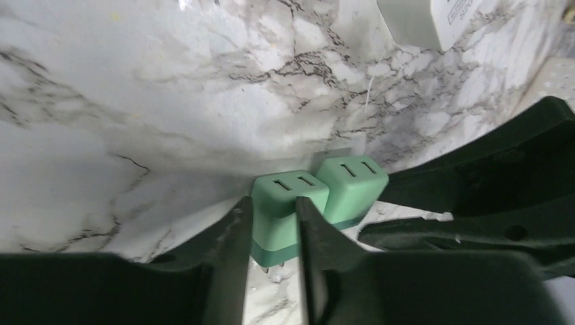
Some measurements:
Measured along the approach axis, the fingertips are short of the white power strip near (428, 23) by 7.2 cm.
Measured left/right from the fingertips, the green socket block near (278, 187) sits 0.1 cm right.
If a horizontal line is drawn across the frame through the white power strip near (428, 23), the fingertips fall below it.
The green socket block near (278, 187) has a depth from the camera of 15.1 cm.
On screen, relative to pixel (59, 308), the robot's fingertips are higher.
